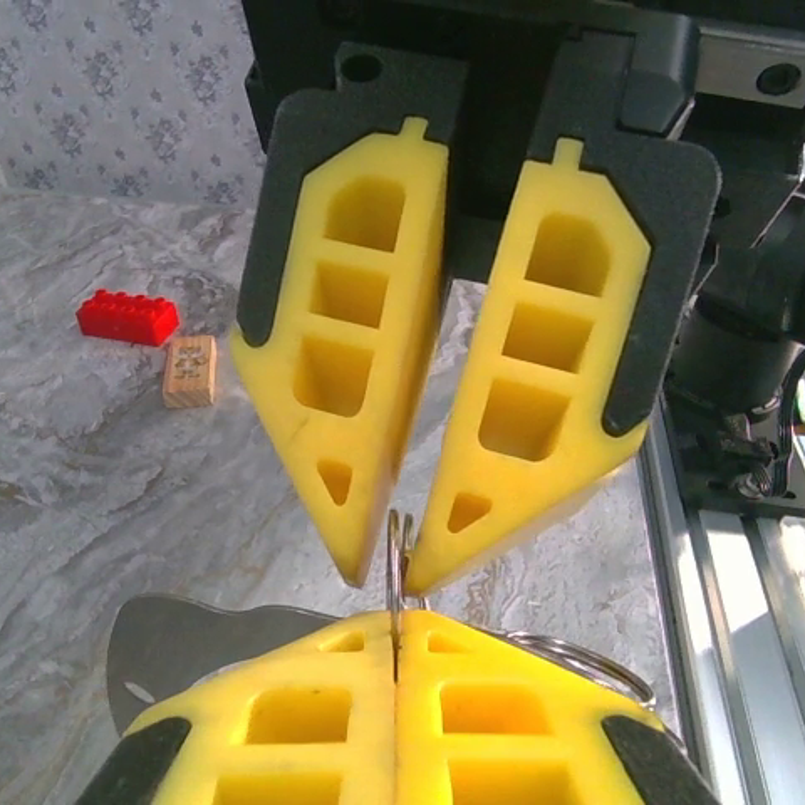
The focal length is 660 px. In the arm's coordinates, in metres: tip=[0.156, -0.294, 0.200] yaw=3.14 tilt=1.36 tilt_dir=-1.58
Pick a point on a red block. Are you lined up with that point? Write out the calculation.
Red block: at (141, 319)
Where the gripper would land if lowered straight down: below the image
Error right in the image ≈ -0.174 m
Error up in the image ≈ 0.350 m
Image right, in the arm's axes = (cos(yaw), sin(yaw)) = (cos(3.14), sin(3.14)) = (-1.000, 0.002)
Image up, in the arm's axes = (-sin(yaw), cos(yaw)) = (-0.002, -1.000)
Move = error right × image right + error up × image up = -0.174 × (-1.000, 0.002) + 0.350 × (-0.002, -1.000) = (0.173, -0.350) m
Goal = tip + move = (0.156, -0.294) + (0.173, -0.350) = (0.329, -0.644) m
Distance to move = √(0.173² + (-0.350)²) = 0.390 m
Lined up (within 0.02 m)? 0.390 ≥ 0.02, so no
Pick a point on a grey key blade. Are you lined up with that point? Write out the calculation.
Grey key blade: at (170, 641)
Where the gripper would land if lowered straight down: below the image
Error right in the image ≈ -0.098 m
Error up in the image ≈ 0.114 m
Image right, in the arm's axes = (cos(yaw), sin(yaw)) = (cos(3.14), sin(3.14)) = (-1.000, 0.002)
Image up, in the arm's axes = (-sin(yaw), cos(yaw)) = (-0.002, -1.000)
Move = error right × image right + error up × image up = -0.098 × (-1.000, 0.002) + 0.114 × (-0.002, -1.000) = (0.098, -0.114) m
Goal = tip + move = (0.156, -0.294) + (0.098, -0.114) = (0.254, -0.408) m
Distance to move = √(0.098² + (-0.114)²) = 0.150 m
Lined up (within 0.02 m)? 0.150 ≥ 0.02, so no
